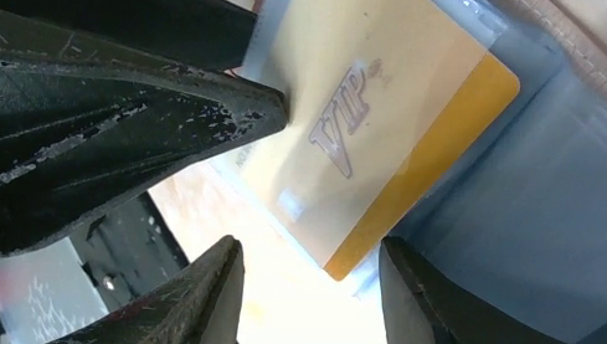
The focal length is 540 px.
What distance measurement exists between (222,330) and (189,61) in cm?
8.0

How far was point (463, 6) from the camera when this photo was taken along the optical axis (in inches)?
4.09

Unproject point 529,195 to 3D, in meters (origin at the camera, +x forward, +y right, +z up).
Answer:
(0.114, 0.049, -0.005)

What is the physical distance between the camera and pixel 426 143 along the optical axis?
0.12 meters

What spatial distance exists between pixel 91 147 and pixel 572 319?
120 mm

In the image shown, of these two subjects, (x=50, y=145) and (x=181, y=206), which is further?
(x=181, y=206)

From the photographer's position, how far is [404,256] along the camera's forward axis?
12.4cm

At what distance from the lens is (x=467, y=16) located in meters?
0.10

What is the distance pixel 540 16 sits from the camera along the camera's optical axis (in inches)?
4.14

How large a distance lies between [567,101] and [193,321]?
8.2 cm

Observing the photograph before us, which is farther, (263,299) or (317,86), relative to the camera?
(263,299)

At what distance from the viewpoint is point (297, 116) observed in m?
0.15

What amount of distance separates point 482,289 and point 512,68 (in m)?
0.06

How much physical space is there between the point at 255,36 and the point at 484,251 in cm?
8.6

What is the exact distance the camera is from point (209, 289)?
0.11 m

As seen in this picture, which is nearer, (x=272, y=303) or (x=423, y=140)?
(x=423, y=140)

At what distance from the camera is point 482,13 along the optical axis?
0.10 m

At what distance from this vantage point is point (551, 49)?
103mm

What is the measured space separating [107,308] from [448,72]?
303mm

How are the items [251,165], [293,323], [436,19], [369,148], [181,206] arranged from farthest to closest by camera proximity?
[181,206] > [293,323] > [251,165] > [369,148] > [436,19]

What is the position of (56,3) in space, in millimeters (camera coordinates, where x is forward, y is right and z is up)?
(138, -62, 43)

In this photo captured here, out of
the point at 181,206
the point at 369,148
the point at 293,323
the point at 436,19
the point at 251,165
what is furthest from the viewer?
the point at 181,206

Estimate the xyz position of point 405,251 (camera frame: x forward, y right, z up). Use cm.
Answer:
(12.8, 2.5, -1.9)
